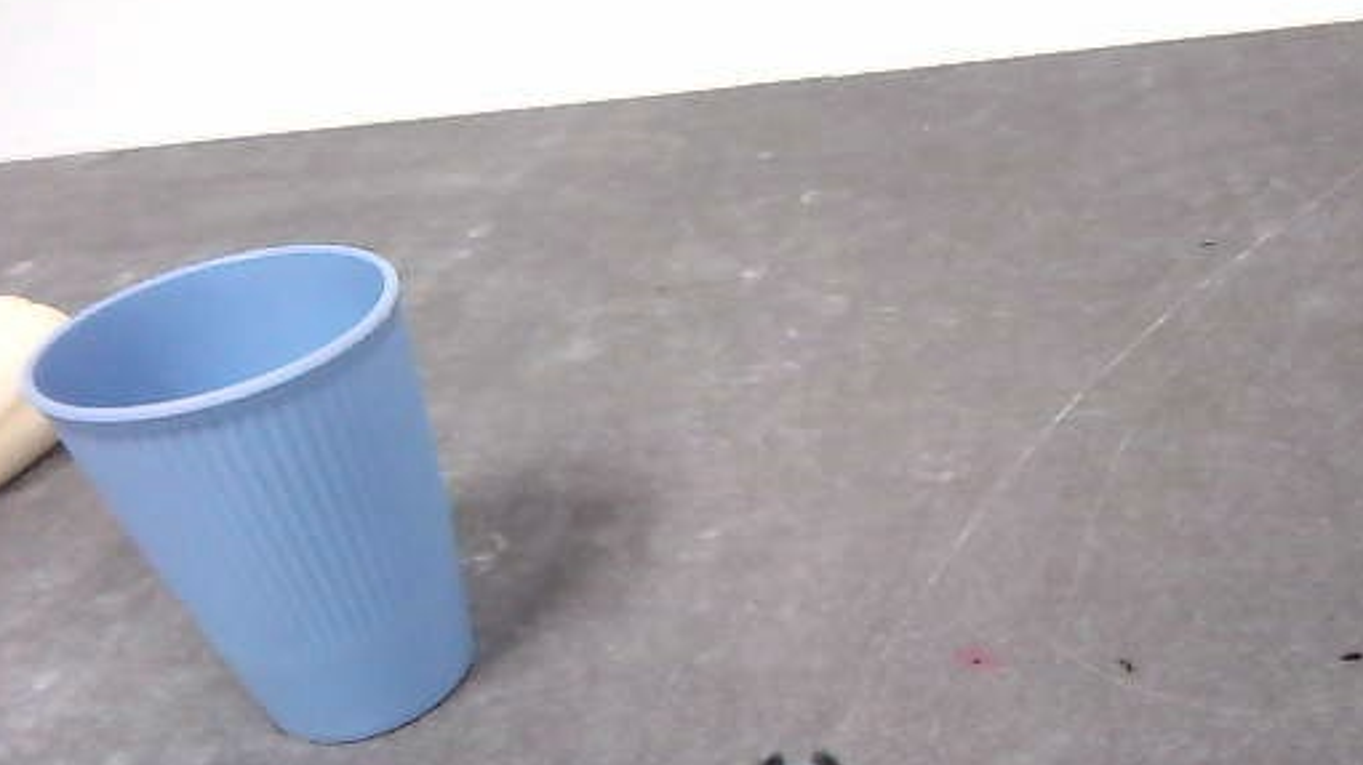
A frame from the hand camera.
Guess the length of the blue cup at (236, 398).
12.2 centimeters
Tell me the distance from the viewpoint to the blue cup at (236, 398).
24.4 centimeters
